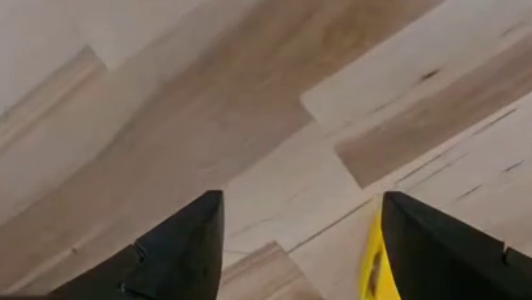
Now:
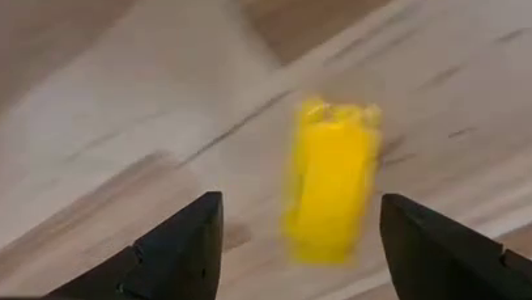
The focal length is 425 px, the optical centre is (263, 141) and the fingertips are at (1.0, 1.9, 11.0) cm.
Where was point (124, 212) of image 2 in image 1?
[238, 288]
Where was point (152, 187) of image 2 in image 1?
[263, 269]
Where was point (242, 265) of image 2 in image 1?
out of view
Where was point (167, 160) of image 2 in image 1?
[279, 248]
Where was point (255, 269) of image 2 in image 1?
out of view
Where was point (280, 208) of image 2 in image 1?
[355, 286]
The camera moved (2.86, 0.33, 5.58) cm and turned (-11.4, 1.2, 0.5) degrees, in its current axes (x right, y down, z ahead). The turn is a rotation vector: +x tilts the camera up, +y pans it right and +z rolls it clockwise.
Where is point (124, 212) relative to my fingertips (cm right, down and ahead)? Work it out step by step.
Same point in image 1: (238, 288)
Lens distortion: small
With the camera's turn undone = (238, 288) rotated by (11.4, -1.2, -0.5) degrees = (231, 199)
Disparity in x = 231 - 124 = 107 px
Pixels from centre = 231 - 263 = -32 px
Depth = (focal length * move right - pixels from centre * move ahead) / disparity = (425 * 2.86 - (-32) * 5.58) / 107 = (1215.5 - (-178.56)) / 107 = 1394.06 / 107 = 13.0 cm
Right of the camera = (x - centre x) * depth / focal length = (124 - 263) * 13.0 / 425 = -4.3 cm
Down from the camera = (y - centre y) * depth / focal length = (212 - 141) * 13.0 / 425 = 2.2 cm
From the fingertips = (right, down, depth) - fingertips = (-4.3, 2.2, 13.0) - (1.0, 1.9, 11.0) = (-5.3, 0.3, 2.0) cm
Is that point where the fingertips would close? no
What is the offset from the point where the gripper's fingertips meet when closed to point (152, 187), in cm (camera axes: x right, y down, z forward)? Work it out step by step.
Same point in image 1: (263, 269)
Lens distortion: small
With the camera's turn undone = (263, 269) rotated by (11.4, -1.2, -0.5) degrees = (255, 181)
Disparity in x = 255 - 152 = 103 px
Pixels from centre = 255 - 263 = -8 px
Depth = (focal length * move right - pixels from centre * move ahead) / disparity = (425 * 2.86 - (-8) * 5.58) / 103 = (1215.5 - (-44.64)) / 103 = 1260.14 / 103 = 12.2 cm
Right of the camera = (x - centre x) * depth / focal length = (152 - 263) * 12.2 / 425 = -3.2 cm
Down from the camera = (y - centre y) * depth / focal length = (187 - 141) * 12.2 / 425 = 1.3 cm
From the fingertips = (right, down, depth) - fingertips = (-3.2, 1.3, 12.2) - (1.0, 1.9, 11.0) = (-4.2, -0.6, 1.2) cm
Is that point where the fingertips would close? maybe
